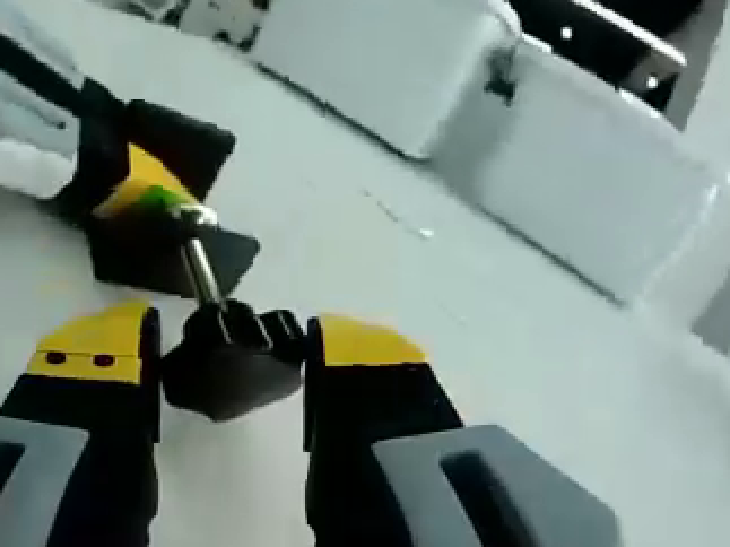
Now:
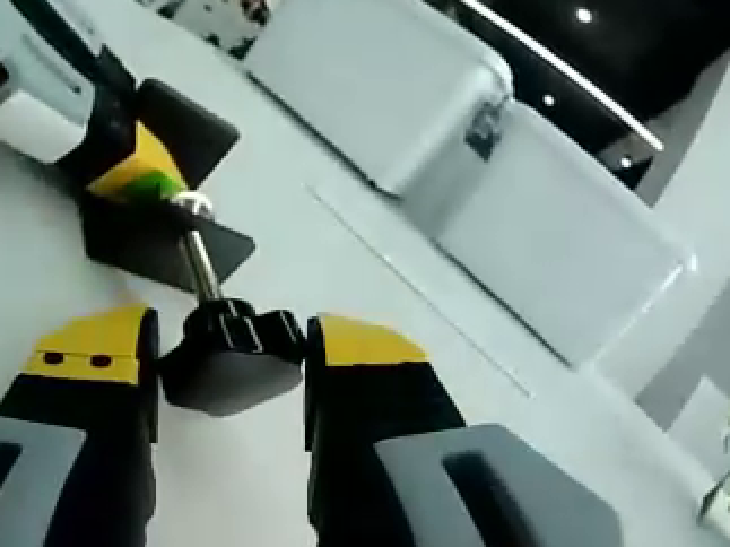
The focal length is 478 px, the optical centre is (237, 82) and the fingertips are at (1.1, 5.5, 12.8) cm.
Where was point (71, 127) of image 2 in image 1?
[61, 162]
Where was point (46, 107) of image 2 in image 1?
[34, 148]
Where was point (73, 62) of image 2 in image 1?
[55, 100]
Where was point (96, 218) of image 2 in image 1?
[100, 241]
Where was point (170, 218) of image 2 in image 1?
[171, 230]
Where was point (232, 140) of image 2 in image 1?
[230, 144]
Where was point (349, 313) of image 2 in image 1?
[352, 311]
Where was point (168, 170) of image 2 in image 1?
[167, 184]
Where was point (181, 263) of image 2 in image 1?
[183, 271]
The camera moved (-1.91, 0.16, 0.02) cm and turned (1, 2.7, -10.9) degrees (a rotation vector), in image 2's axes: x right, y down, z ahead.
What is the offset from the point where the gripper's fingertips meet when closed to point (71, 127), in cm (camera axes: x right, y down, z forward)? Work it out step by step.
In image 1: (61, 162)
Lens distortion: too large to triangulate
Estimated depth ≈ 14.2 cm
Right of the camera ≈ -5.2 cm
Down from the camera ≈ 1.4 cm
Offset = (right, down, depth) - fingertips = (-5.2, 1.4, 14.2) - (1.1, 5.5, 12.8) = (-6.3, -4.1, 1.4) cm
Would closing now pinch that exact spot? no
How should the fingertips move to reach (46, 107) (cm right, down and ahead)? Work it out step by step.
In image 1: (34, 148)
Lens distortion: too large to triangulate
Estimated depth ≈ 13.3 cm
Right of the camera ≈ -5.7 cm
Down from the camera ≈ 0.7 cm
Offset = (right, down, depth) - fingertips = (-5.7, 0.7, 13.3) - (1.1, 5.5, 12.8) = (-6.8, -4.8, 0.5) cm
Would closing now pinch that exact spot? no
